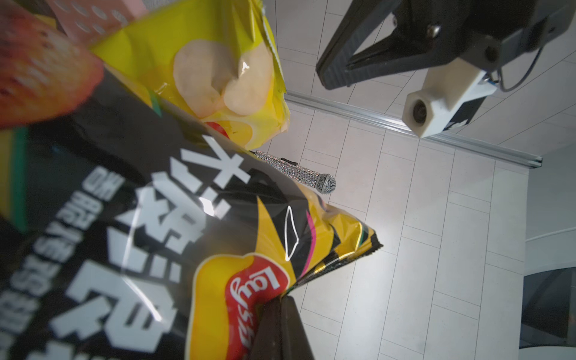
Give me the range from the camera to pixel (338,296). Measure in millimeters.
635 millimeters.

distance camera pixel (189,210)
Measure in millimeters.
61 millimeters.

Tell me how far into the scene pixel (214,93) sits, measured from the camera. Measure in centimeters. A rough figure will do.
12 centimeters.

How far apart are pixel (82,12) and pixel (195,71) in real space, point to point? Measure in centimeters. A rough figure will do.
9 centimeters.

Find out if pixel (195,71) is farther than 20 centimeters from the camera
No.

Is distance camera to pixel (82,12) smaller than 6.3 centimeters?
No.

